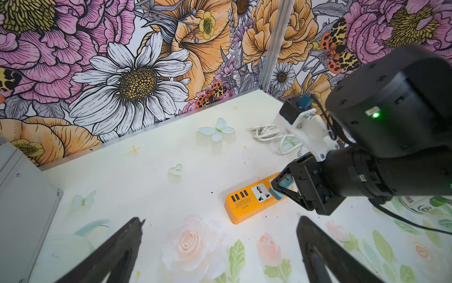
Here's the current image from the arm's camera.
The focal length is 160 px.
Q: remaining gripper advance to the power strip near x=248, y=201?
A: 179 mm forward.
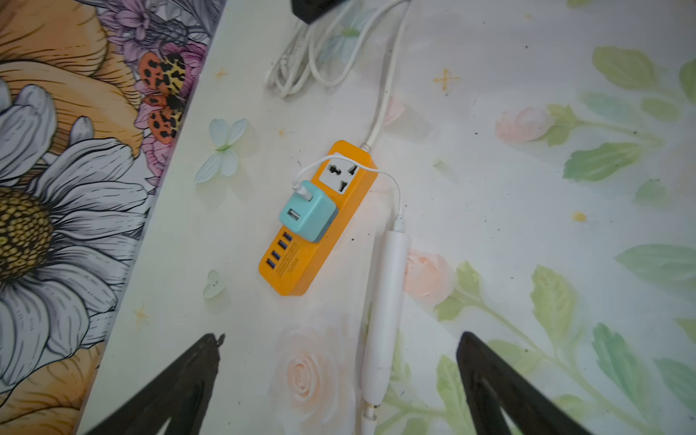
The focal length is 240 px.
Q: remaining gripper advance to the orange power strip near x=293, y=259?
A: 139 mm forward.
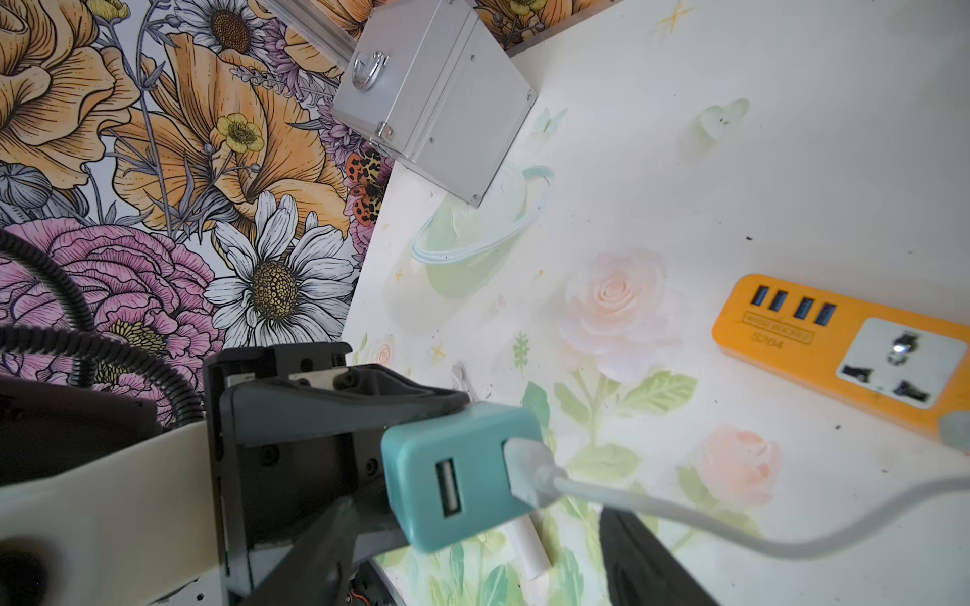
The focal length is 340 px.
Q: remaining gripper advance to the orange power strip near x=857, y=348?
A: 96 mm forward.
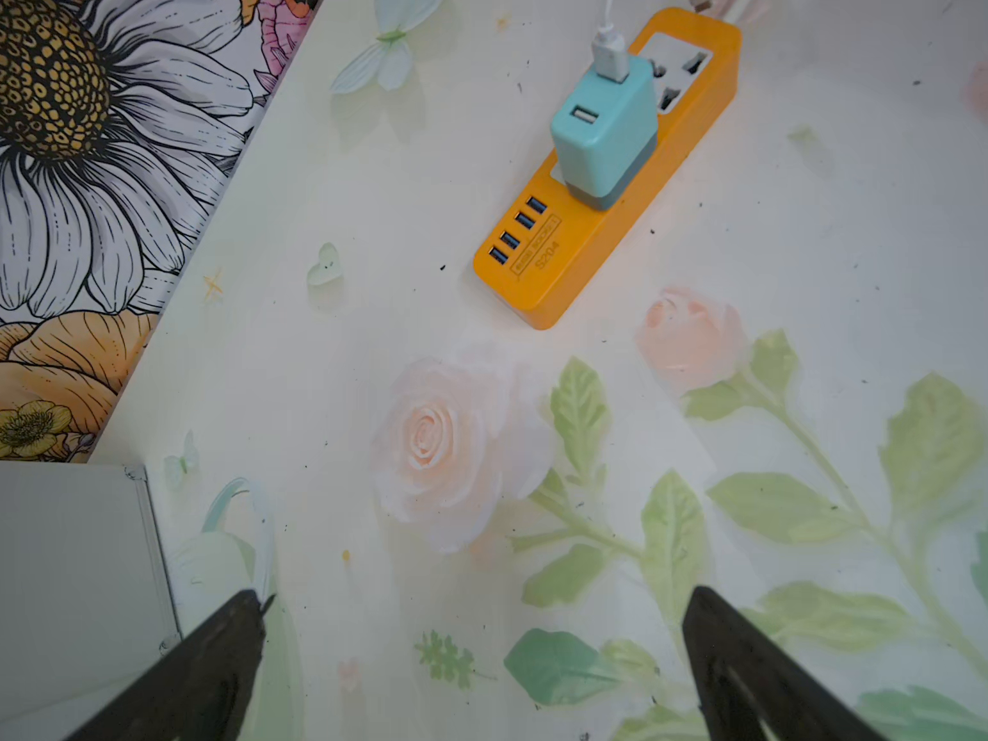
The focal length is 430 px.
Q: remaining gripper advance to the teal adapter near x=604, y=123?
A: 132 mm forward.
